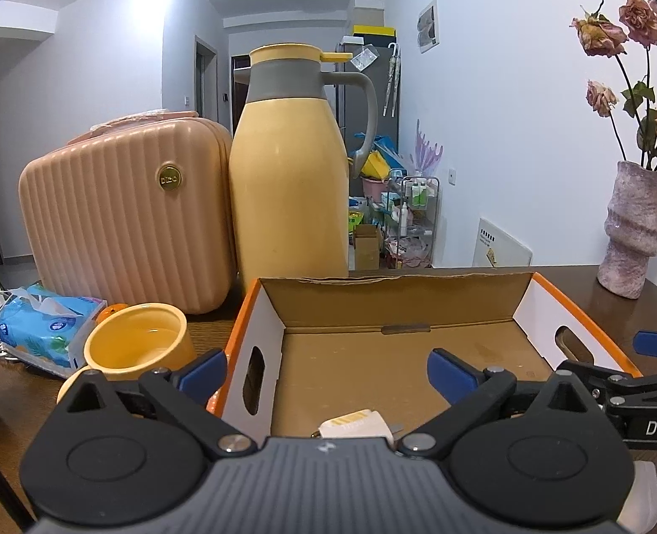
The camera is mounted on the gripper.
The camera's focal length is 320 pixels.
Q: Relative to the white charger plug seen at column 357, row 425, how far back does the yellow mug seen at column 135, row 347 sit, in centimeters? No need to be exact.
A: 6
Q: Guess how far the point at column 537, row 409 is from the lens. (Unit: centimeters) No need to be exact.
A: 6
Q: distance from camera to the tall yellow thermos jug seen at column 287, row 195, in centimeters? No need to be exact.
A: 31
Q: Camera-to-open cardboard box seen at column 397, row 296 range, in centimeters? No need to be exact.
A: 33
Q: I'm trying to tell which is farther from the camera, the pink ribbed case seen at column 127, row 212 or the point at column 356, row 207.
A: point at column 356, row 207
Q: Can you measure the white charger plug seen at column 357, row 425 to the tall yellow thermos jug seen at column 287, row 195, in centimeters? No need to be exact.
A: 22
